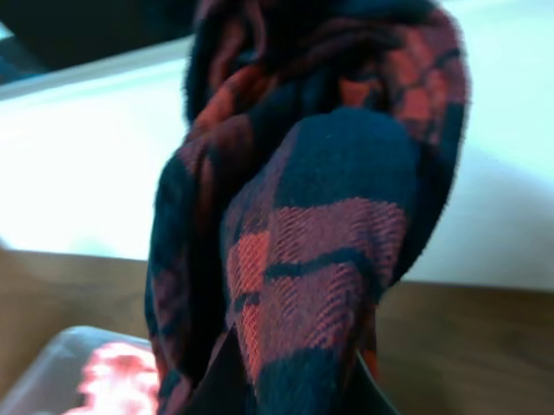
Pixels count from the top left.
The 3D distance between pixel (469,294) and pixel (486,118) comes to 26 cm.
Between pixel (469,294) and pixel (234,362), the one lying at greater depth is pixel (469,294).
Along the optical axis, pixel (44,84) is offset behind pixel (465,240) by 13 cm.
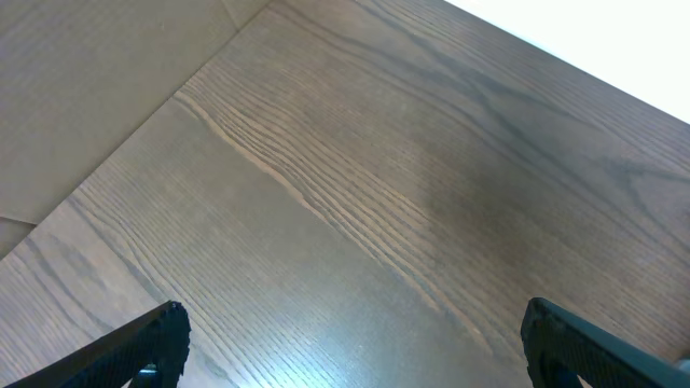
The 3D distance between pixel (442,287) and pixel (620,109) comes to 31 cm.
